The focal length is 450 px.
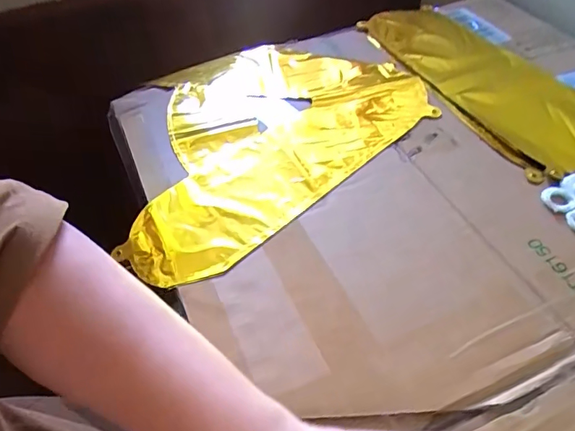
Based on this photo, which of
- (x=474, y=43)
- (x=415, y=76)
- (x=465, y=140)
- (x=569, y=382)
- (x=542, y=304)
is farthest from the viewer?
(x=474, y=43)

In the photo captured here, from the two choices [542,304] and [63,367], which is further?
[542,304]

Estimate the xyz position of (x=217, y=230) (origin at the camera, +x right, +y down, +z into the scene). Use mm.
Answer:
(-64, 13, 406)

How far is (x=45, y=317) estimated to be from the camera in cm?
22.9

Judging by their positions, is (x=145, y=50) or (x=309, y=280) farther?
(x=145, y=50)

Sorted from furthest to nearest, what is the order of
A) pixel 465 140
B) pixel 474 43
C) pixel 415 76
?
1. pixel 474 43
2. pixel 415 76
3. pixel 465 140

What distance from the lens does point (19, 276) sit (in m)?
0.221

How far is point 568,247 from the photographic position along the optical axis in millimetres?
391

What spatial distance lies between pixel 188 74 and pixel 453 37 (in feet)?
1.169

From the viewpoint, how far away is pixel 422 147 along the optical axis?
472mm

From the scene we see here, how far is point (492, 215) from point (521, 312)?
0.100 metres

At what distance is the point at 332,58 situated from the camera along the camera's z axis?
596mm

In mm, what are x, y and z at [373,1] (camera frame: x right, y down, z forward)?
(194, -485, 1047)

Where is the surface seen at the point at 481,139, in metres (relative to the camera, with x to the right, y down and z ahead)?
(0.200, -0.079, 0.484)

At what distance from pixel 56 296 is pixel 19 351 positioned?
1.43 inches

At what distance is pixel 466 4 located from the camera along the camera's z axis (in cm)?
69.8

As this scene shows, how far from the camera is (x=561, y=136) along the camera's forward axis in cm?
48.4

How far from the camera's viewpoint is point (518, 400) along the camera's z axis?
30.9 cm

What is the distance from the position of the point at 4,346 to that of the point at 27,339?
0.038 feet

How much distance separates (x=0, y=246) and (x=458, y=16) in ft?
2.188

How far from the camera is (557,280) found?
37.1 cm

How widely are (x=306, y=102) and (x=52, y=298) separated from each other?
0.373m

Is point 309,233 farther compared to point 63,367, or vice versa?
point 309,233
